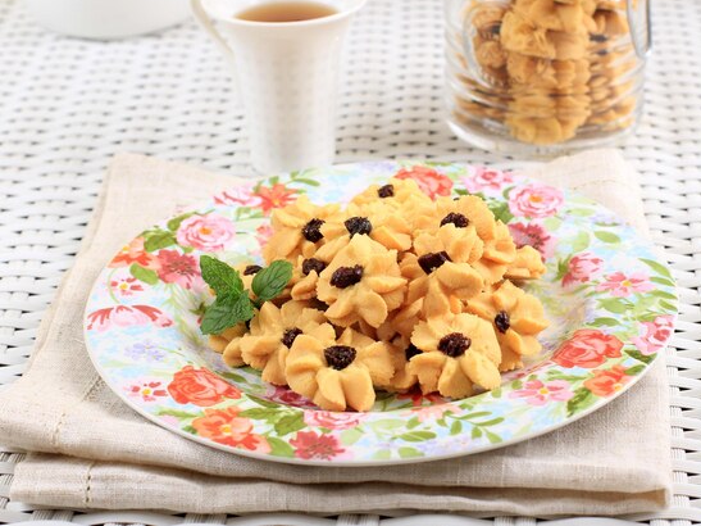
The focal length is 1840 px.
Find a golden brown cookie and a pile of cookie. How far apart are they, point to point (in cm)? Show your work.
Golden brown cookie: pixel (367, 226), depth ≈ 72.0 cm
Pile of cookie: pixel (391, 299), depth ≈ 70.4 cm
Offset across the image ≈ 3.0 cm
Depth offset = 72.0 − 70.4 = 1.6 cm
Straight-line distance = √(offset across the image² + depth offset²) = √(3.0² + 1.6²) = 3.4 cm
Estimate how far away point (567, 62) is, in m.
0.88
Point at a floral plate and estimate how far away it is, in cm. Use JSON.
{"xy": [399, 429], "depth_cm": 66.1}
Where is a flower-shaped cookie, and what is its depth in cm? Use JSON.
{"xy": [328, 372], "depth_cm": 68.6}
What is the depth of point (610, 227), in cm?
78.2
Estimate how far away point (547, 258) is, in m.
0.78
